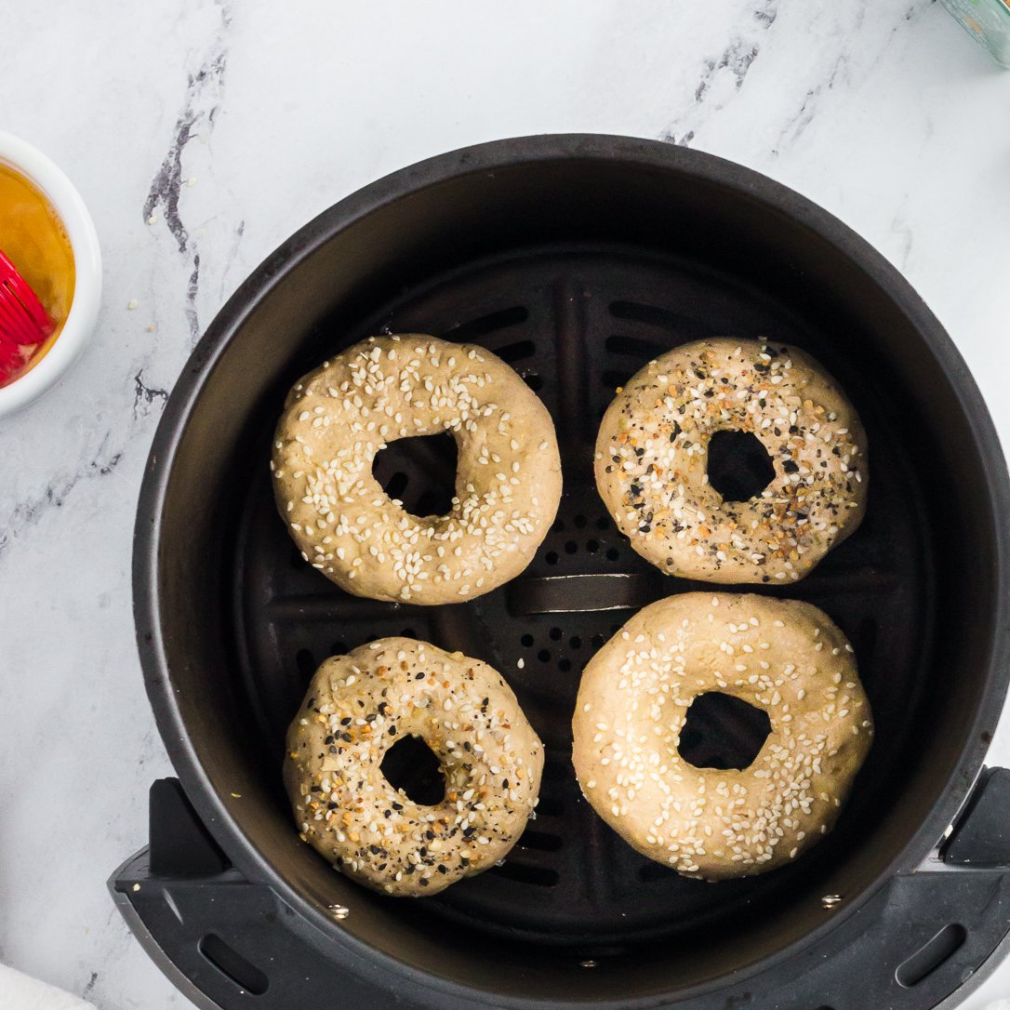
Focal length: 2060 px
the sesame seed bagel at (749,671) aperture needed	0.088m
the everything seasoning bagel at (682,446) width estimate	0.080m
breadth of the perforated basket bottom	0.216m
